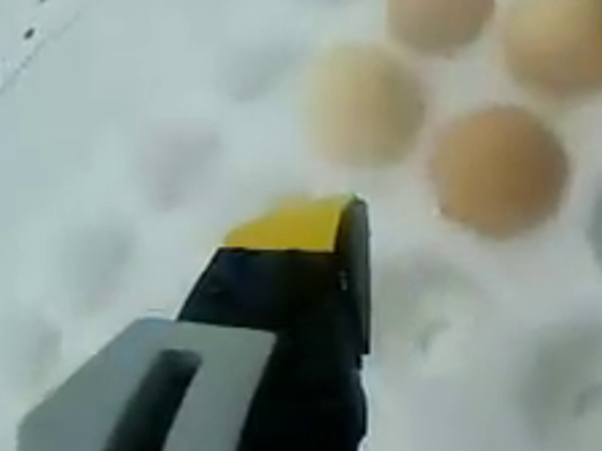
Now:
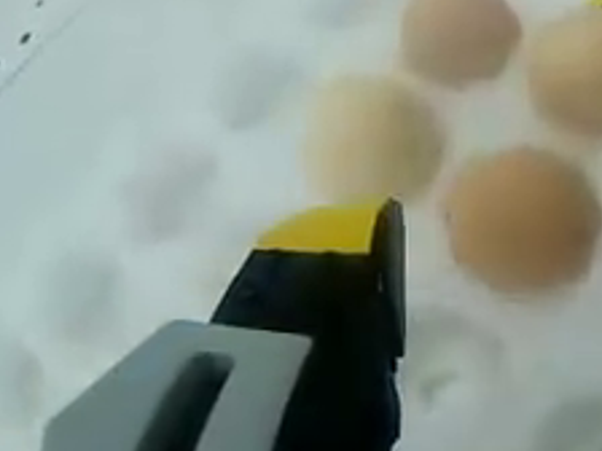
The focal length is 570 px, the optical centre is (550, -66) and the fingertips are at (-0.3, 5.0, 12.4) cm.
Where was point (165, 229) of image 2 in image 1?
[174, 199]
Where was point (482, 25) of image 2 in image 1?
out of view
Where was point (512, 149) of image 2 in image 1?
[489, 108]
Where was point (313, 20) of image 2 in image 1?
[304, 2]
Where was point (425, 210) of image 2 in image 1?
[412, 168]
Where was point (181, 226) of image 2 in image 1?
[188, 196]
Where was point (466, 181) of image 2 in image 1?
[449, 139]
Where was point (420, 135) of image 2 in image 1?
[405, 102]
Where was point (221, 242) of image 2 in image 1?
[227, 208]
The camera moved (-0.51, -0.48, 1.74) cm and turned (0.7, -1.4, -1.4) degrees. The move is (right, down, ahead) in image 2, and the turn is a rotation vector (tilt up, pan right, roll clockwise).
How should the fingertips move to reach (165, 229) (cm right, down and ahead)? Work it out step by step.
In image 1: (174, 199)
Lens distortion: too large to triangulate
Depth by eye ≈ 13.1 cm
Right of the camera ≈ -12.1 cm
Down from the camera ≈ 9.3 cm
Offset = (right, down, depth) − fingertips = (-12.1, 9.3, 13.1) − (-0.3, 5.0, 12.4) = (-11.8, 4.3, 0.7) cm
Would closing now pinch that exact spot? no
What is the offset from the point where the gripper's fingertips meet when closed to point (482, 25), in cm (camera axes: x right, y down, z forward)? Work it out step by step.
In image 1: out of view, so can't triangulate
Depth by eye ≈ 18.4 cm
Right of the camera = (x − centre x) × depth / focal length = (482 − 550) × 18.4 / 570 = -2.2 cm
Down from the camera = (y − centre y) × depth / focal length = (25 − (-66)) × 18.4 / 570 = 2.9 cm
Offset = (right, down, depth) − fingertips = (-2.2, 2.9, 18.4) − (-0.3, 5.0, 12.4) = (-1.9, -2.1, 6.0) cm
Would closing now pinch that exact spot? no
